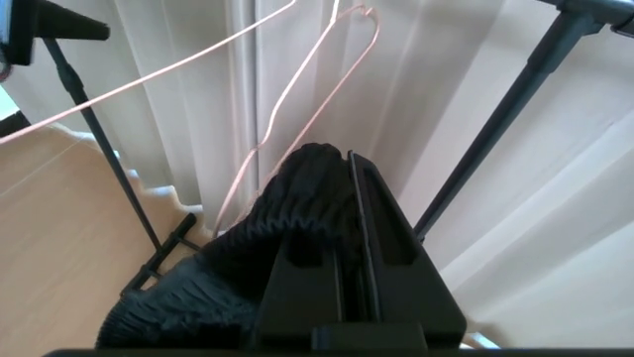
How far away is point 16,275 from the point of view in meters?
1.175

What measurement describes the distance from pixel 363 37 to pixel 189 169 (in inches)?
34.72

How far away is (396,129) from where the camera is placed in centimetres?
70.0

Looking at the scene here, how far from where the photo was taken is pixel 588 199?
2.022 ft

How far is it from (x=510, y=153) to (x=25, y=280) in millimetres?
1611

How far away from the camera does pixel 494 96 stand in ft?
1.809

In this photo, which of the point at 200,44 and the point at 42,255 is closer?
the point at 200,44

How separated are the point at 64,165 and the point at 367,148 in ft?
4.982

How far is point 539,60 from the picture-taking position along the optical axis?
26.5cm

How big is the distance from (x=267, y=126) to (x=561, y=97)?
60.7 centimetres

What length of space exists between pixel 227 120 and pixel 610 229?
3.071ft

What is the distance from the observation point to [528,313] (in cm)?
97.0

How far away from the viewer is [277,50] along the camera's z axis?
66.8 cm

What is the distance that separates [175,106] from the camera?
97.1cm

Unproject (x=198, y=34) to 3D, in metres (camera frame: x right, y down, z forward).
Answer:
(-0.270, -0.333, 0.733)

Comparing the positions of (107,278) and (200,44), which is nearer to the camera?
(200,44)

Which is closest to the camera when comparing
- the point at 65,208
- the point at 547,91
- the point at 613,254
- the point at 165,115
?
the point at 547,91

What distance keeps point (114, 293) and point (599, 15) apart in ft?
4.773

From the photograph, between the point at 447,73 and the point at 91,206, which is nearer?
the point at 447,73

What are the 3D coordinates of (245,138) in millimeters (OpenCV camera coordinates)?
(-196, -112, 889)

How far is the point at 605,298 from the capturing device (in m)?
0.781

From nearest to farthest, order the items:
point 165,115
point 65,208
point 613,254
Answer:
point 613,254
point 165,115
point 65,208

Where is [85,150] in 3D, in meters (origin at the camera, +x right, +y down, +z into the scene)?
(-1.156, -0.144, 1.592)
